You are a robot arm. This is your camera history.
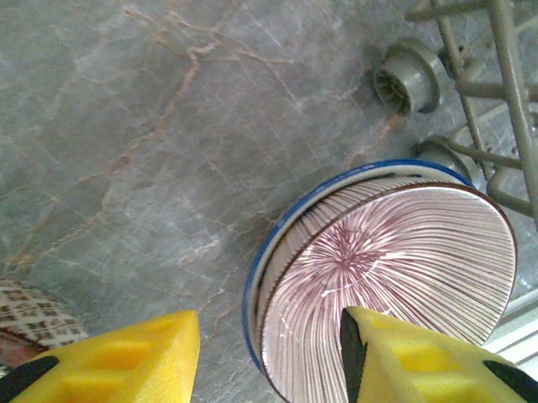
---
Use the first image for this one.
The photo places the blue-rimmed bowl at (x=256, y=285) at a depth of 124mm.
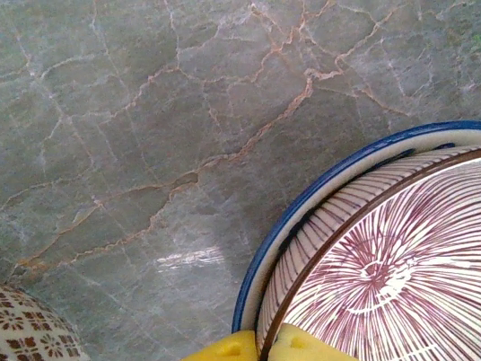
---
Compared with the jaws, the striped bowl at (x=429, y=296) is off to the right.
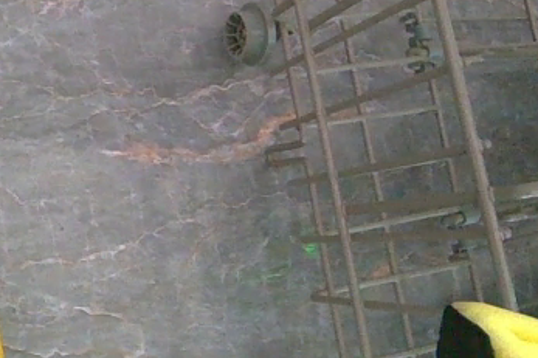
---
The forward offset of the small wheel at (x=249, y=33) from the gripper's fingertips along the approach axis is 248mm.
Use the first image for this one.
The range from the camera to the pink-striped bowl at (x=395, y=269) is 174mm.
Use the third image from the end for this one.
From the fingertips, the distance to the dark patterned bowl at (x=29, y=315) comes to 83mm.
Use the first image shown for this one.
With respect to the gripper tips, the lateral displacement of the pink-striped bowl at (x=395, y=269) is 67mm right.
